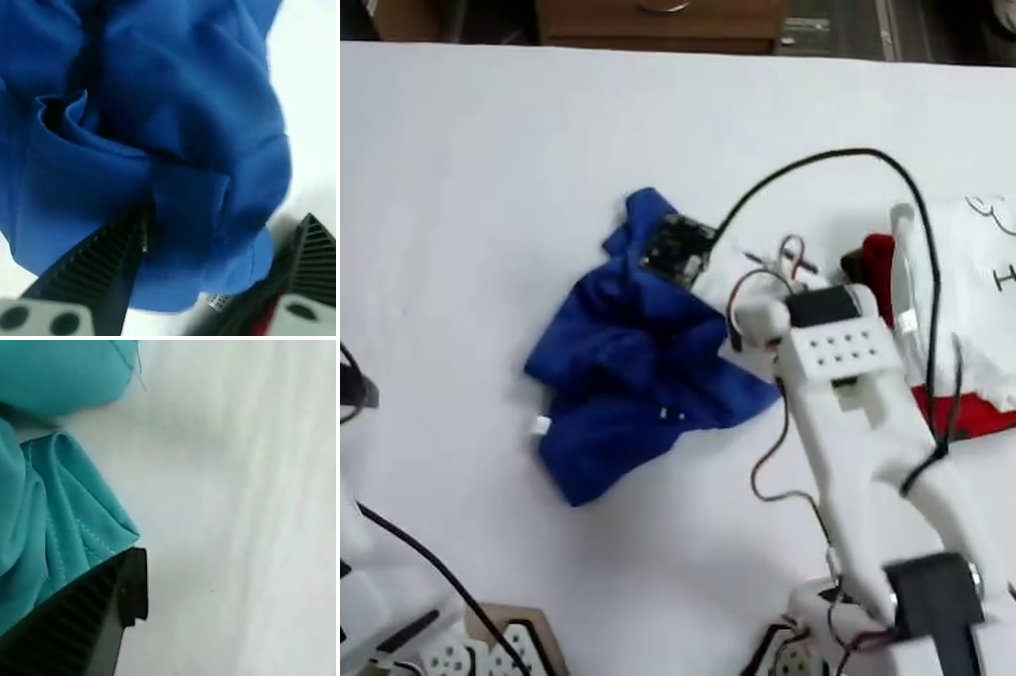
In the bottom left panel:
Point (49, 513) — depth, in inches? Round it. 7 inches
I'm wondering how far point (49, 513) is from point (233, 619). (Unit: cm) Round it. 8 centimetres
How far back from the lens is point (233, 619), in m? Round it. 0.18 metres
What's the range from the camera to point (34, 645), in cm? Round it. 10 centimetres
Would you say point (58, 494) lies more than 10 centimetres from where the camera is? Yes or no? yes
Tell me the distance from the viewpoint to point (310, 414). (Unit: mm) 159 millimetres
